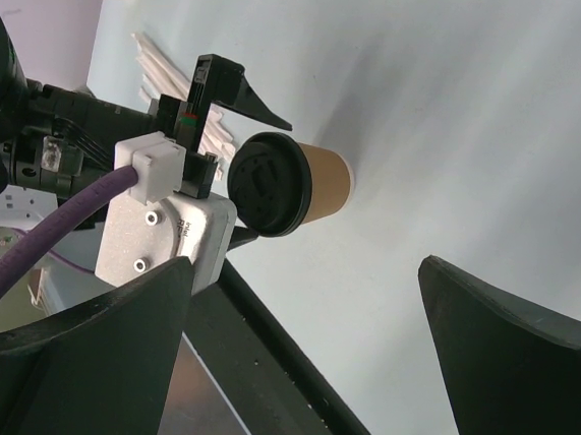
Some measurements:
Estimate how far from the lens point [466, 187] is.

The distance from the camera to point [466, 187] is 314 millimetres.

Distance of point [427, 243] from the lens?

Point [427, 243] appears at a camera distance of 340 millimetres.

How far does point [407, 424] lie from the point of view of this shot?

Point [407, 424] has a depth from the camera of 367 millimetres.

Judge whether point [386, 387] lies more than 210 millimetres away from the camera. (Y/N)

Y

does the camera sit more than 980 millimetres from point [304, 95]
(Y/N)

N

Is point [383, 418] or is point [548, 228] the farther one from the camera?

Of point [383, 418] and point [548, 228], the one sitting further away is point [383, 418].

